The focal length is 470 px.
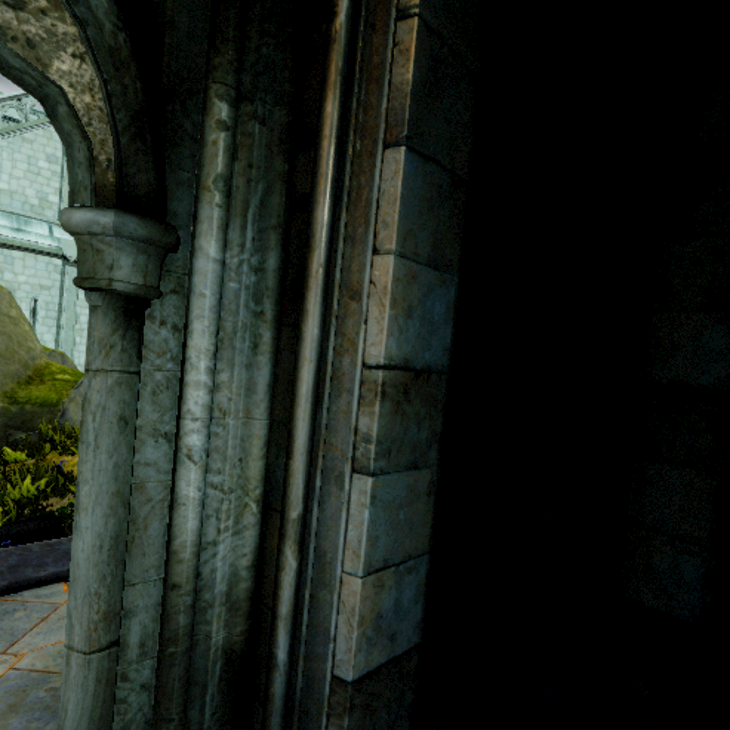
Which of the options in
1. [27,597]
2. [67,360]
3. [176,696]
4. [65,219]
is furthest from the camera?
[67,360]

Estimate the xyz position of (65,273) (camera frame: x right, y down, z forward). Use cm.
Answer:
(-1283, -388, 2065)

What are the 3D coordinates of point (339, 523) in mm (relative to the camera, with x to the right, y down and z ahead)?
(-76, 479, 1405)

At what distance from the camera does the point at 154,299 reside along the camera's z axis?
1.33 metres

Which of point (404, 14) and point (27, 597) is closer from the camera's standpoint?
point (404, 14)

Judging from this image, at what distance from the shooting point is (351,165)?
4.59 ft

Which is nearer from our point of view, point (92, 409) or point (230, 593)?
point (92, 409)

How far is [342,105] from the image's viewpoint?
139 centimetres

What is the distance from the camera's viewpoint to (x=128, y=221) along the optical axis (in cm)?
120

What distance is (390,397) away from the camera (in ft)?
4.62

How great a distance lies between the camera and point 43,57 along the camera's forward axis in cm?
113

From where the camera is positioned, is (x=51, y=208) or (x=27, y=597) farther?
(x=51, y=208)

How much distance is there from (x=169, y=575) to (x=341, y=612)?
0.51 metres

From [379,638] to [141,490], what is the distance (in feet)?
2.81

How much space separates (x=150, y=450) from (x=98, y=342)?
0.33 meters

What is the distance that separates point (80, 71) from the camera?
118 centimetres

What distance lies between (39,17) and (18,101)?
2814 cm

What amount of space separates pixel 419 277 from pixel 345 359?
341 mm

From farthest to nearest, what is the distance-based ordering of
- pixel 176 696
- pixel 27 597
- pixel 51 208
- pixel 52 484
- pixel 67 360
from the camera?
pixel 51 208 > pixel 67 360 > pixel 52 484 > pixel 27 597 > pixel 176 696

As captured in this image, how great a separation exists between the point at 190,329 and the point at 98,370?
10.2 inches

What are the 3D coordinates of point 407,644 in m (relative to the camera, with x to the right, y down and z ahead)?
(0.15, 0.95, 1.57)

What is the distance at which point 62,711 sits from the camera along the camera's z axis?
127 centimetres

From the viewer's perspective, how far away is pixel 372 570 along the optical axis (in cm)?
141
